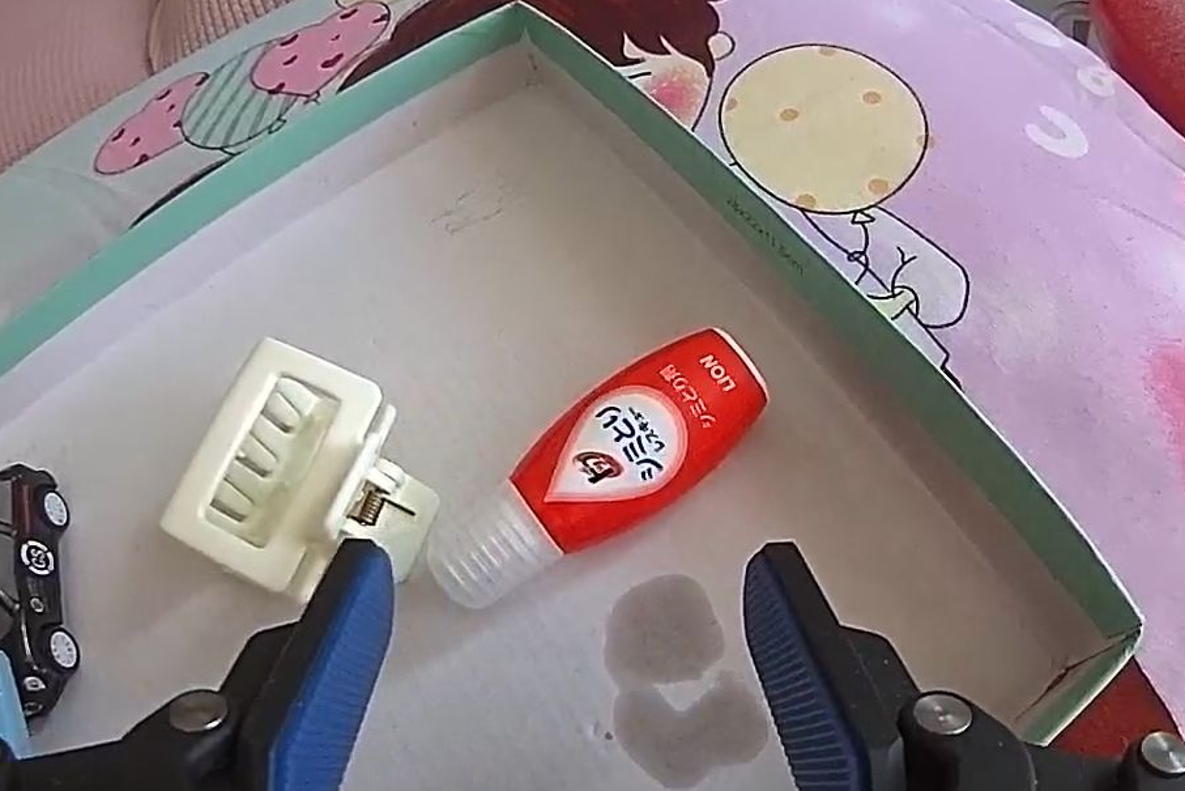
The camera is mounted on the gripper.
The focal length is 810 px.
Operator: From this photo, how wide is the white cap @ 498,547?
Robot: about 0.7 in
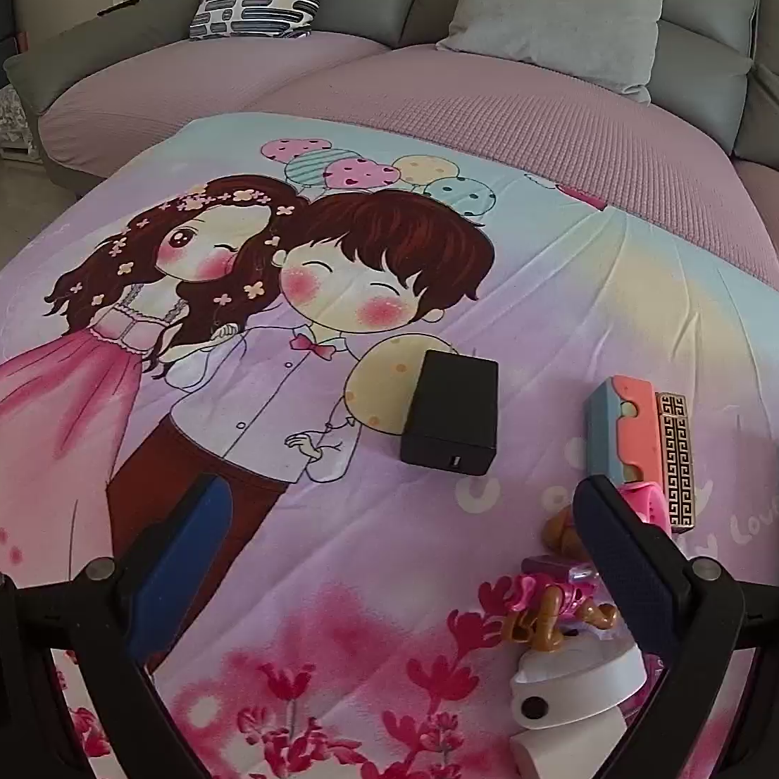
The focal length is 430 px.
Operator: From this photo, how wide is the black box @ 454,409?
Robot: about 1.5 in
